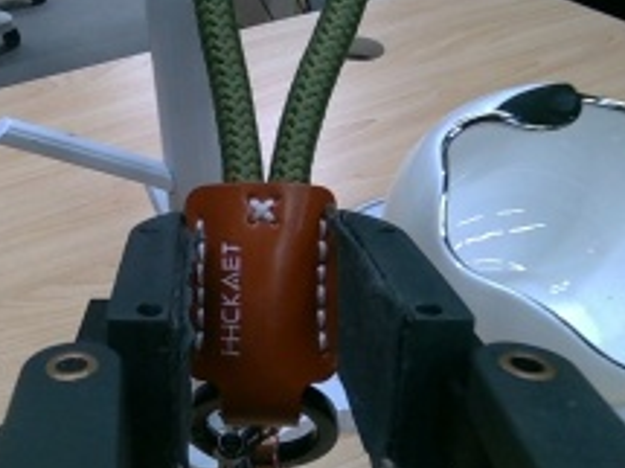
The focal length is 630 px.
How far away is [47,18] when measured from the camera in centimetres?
166.6

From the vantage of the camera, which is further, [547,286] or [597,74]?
[597,74]

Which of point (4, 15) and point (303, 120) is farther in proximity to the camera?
point (4, 15)

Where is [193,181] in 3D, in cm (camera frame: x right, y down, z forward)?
(-3.4, -1.5, 17.6)

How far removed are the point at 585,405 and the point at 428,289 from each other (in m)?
0.02

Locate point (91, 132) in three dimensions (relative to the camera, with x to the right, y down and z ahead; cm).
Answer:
(-16.1, -7.4, 43.9)

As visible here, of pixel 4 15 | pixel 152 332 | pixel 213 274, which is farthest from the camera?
pixel 4 15

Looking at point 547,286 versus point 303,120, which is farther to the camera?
point 547,286

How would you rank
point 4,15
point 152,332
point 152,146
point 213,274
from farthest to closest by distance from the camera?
point 4,15 → point 152,146 → point 213,274 → point 152,332

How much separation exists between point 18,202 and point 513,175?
0.28 m

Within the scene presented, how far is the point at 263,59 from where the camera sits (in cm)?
53.9

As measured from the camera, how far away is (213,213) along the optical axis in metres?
0.10

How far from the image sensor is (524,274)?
0.979 feet

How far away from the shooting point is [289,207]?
0.318 feet

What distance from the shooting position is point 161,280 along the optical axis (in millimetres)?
81

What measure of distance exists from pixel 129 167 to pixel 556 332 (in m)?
0.15

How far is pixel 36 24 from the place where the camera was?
1.64 meters

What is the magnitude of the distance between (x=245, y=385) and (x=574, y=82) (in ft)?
1.68

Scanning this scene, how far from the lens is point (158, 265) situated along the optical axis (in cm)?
8.4

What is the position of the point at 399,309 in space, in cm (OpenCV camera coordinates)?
(1.0, 0.9, 8.0)

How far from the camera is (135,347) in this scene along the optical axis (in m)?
0.07

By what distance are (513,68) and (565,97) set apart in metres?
0.30

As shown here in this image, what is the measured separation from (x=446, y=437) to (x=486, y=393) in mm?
14
